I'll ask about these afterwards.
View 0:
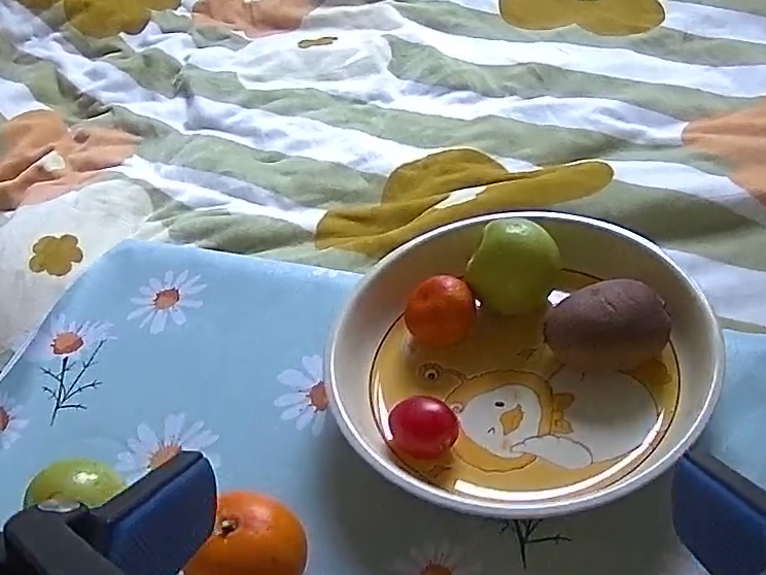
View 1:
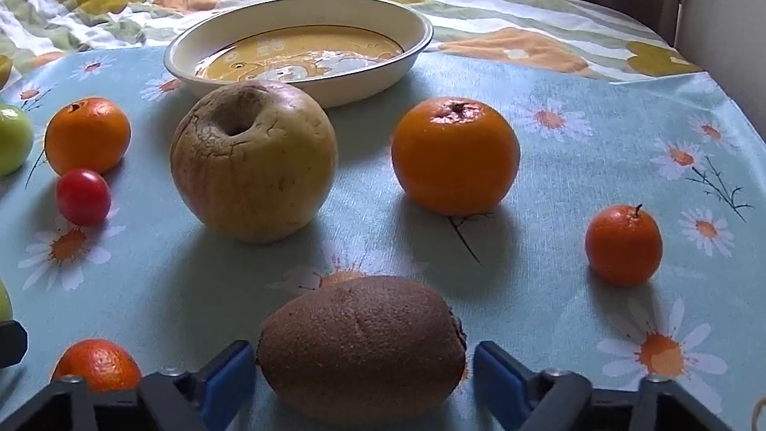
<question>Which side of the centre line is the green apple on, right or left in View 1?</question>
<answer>left</answer>
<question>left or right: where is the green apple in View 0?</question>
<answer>right</answer>
